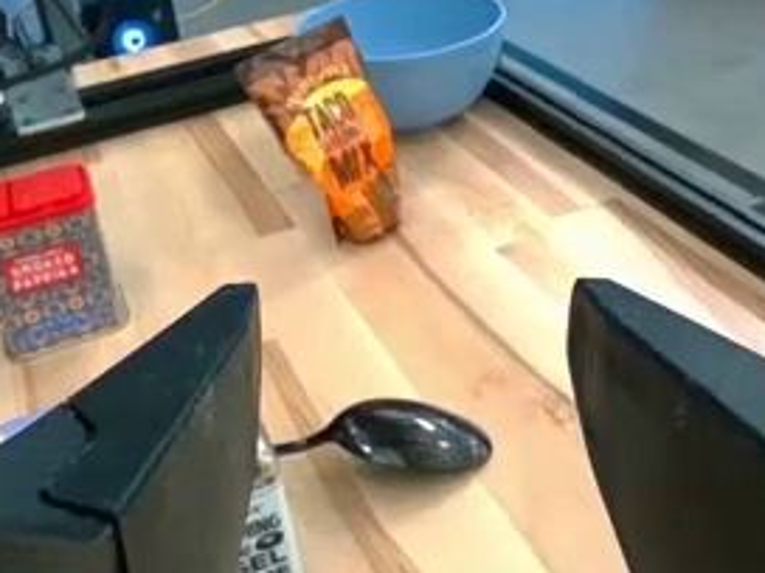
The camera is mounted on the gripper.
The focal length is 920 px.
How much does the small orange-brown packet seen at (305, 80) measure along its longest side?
My estimate is 12.2 centimetres.

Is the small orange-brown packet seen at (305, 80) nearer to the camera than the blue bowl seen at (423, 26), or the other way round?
the small orange-brown packet

